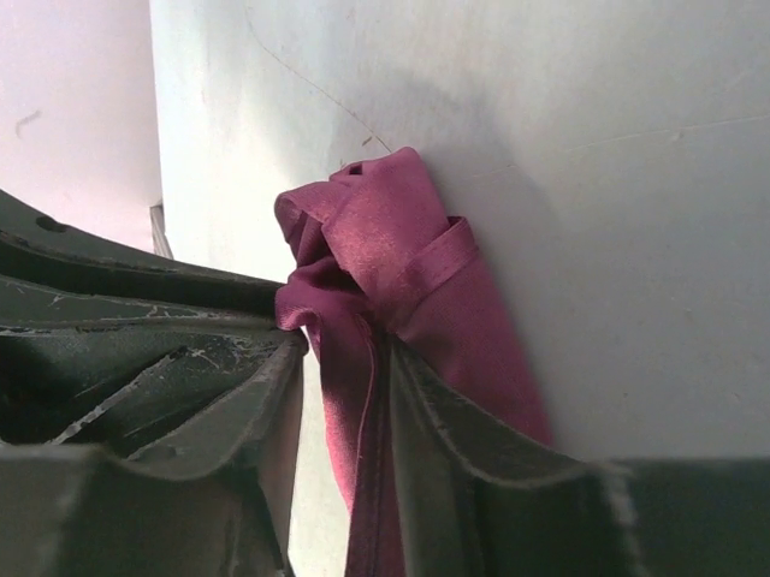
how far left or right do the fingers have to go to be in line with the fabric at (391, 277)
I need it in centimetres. 1.1 to the right
